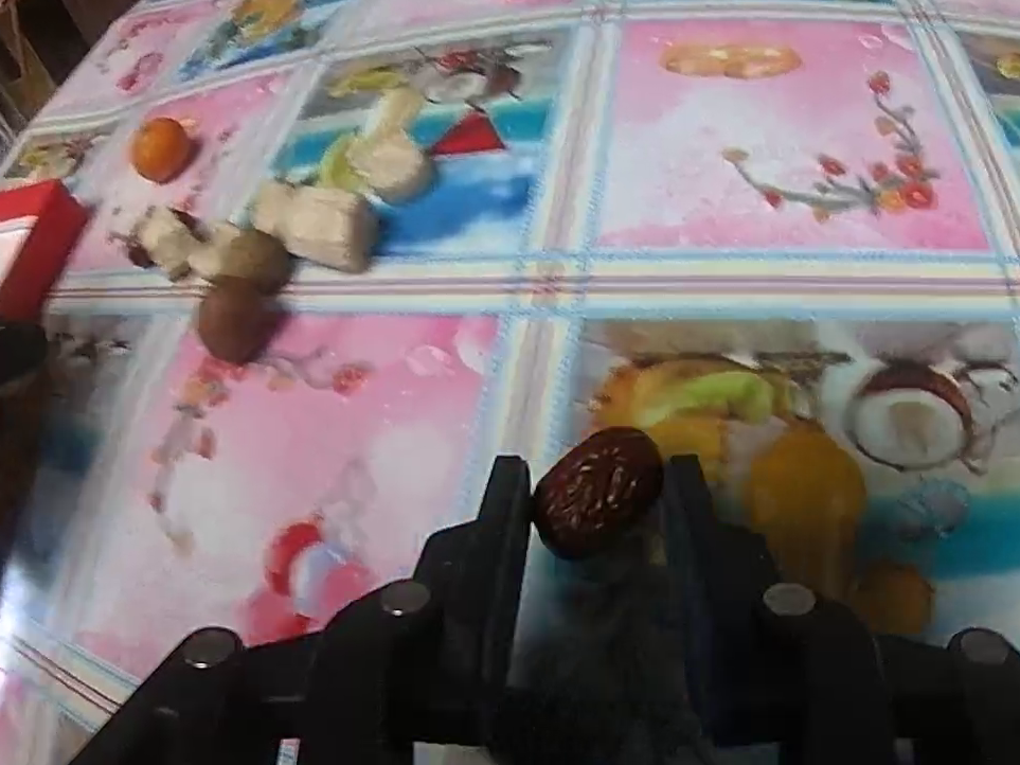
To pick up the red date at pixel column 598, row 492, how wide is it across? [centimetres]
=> ~2.0 centimetres
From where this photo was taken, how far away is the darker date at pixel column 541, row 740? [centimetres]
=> ~11.6 centimetres
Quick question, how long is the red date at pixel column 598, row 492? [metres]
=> ~0.029 metres
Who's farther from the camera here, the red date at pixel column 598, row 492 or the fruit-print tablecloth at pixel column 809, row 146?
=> The fruit-print tablecloth
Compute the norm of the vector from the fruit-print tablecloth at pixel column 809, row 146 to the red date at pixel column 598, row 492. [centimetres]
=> ~14.3 centimetres
